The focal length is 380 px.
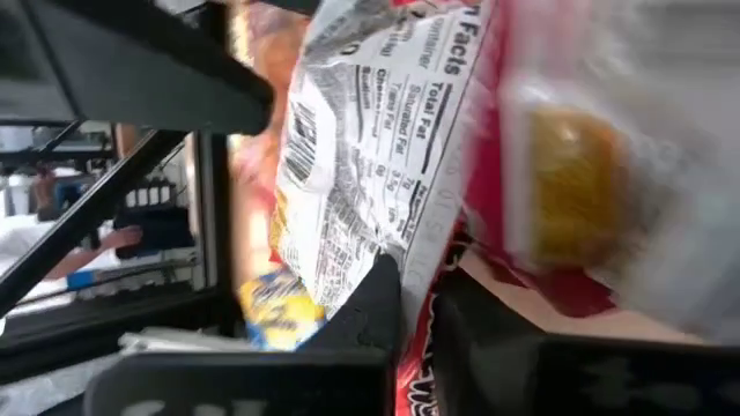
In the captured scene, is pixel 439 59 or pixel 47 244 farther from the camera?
pixel 47 244

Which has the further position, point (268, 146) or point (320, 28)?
point (268, 146)

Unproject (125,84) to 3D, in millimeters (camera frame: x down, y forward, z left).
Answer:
(-22, 65, 43)

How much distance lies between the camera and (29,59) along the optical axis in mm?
63

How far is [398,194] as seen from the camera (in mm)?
85

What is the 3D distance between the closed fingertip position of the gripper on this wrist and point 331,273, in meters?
0.027

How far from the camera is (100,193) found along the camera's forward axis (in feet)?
1.035

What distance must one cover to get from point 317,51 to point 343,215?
0.154ft

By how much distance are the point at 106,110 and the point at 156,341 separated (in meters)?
0.348

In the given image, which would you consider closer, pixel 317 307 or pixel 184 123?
pixel 184 123

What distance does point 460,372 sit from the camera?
6.6 cm

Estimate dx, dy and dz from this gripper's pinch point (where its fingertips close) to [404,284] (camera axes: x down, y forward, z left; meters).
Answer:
(-0.001, -0.023, 0.003)

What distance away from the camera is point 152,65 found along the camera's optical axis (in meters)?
0.061

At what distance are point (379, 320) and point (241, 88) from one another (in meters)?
0.047

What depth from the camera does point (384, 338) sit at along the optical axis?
61 mm

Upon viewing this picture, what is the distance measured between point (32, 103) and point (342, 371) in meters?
0.080

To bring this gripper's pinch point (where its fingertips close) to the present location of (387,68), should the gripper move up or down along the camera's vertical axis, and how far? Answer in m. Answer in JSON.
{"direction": "up", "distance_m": 0.049}

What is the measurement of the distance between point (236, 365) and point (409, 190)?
5.5 cm

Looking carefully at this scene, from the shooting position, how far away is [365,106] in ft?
0.291

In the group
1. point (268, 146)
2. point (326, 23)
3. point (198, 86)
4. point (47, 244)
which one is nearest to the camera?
point (198, 86)

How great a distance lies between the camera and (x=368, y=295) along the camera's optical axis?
0.078m

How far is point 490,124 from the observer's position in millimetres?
74

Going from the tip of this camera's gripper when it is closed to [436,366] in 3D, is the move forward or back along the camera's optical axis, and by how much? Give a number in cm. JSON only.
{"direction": "back", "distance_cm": 2.8}

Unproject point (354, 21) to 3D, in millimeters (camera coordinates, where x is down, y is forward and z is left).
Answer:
(-48, 96, 4)

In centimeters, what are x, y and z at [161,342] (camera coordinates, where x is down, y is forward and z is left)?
(12.6, 35.0, 19.6)

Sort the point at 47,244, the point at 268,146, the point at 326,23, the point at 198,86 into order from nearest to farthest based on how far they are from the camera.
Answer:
the point at 198,86
the point at 326,23
the point at 268,146
the point at 47,244
